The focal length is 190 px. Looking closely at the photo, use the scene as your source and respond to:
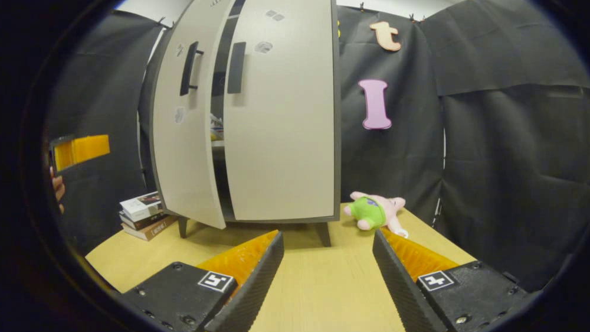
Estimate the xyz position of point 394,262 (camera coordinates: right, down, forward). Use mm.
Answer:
(55, 66, 86)

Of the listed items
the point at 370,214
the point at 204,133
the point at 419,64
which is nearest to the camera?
the point at 204,133

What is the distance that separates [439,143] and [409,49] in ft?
2.223

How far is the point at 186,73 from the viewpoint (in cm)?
30.4

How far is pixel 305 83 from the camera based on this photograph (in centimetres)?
38.4

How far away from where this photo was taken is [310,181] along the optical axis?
1.426 feet

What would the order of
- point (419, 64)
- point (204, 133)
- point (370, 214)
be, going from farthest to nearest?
point (419, 64) → point (370, 214) → point (204, 133)

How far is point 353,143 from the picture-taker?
904mm

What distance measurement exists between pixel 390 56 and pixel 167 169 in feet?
3.794

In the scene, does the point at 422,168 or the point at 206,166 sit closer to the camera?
the point at 206,166

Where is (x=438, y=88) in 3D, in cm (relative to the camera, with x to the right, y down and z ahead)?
(80.5, -50.9, 77.0)

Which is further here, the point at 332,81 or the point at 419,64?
the point at 419,64

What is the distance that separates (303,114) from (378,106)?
0.625m

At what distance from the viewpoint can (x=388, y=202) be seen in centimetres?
61.0

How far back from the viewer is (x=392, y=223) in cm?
54.5

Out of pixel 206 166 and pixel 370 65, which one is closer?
pixel 206 166

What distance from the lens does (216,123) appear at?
1.436ft

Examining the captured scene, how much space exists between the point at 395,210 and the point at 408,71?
0.858m

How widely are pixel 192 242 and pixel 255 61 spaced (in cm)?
58.8

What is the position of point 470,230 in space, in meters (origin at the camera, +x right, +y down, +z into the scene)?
(0.936, 0.423, 0.638)

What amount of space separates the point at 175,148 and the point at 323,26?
0.480m

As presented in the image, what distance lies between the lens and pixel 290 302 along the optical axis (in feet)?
0.927

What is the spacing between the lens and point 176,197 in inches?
15.15
